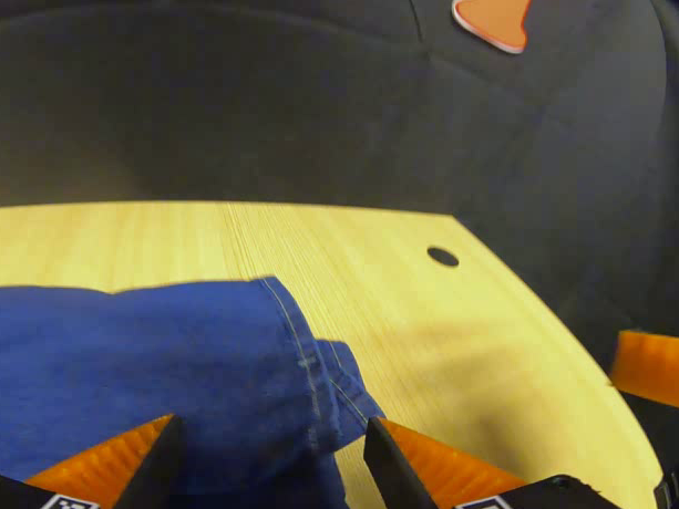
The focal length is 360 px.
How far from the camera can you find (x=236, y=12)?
243 millimetres

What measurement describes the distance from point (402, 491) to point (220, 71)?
14.78 inches

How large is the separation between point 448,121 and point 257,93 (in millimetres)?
220

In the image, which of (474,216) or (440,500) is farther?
(474,216)

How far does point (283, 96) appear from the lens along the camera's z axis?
0.325m

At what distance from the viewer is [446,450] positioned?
0.109 metres

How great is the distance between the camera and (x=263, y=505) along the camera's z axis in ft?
0.432

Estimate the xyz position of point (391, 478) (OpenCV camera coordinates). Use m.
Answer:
(0.024, 0.091, 0.105)

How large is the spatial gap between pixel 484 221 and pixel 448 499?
0.499m

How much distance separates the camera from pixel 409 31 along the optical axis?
288mm

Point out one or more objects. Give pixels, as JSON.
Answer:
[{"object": "pale wooden tabletop", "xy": [508, 340]}]

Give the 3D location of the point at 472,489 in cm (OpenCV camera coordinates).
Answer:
(4.6, 8.0, 8.2)

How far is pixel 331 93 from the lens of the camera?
333 mm

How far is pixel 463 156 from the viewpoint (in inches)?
16.77

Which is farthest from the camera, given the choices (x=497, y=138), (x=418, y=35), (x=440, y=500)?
(x=497, y=138)

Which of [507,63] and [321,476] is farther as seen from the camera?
[507,63]

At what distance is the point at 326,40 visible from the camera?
0.932 feet
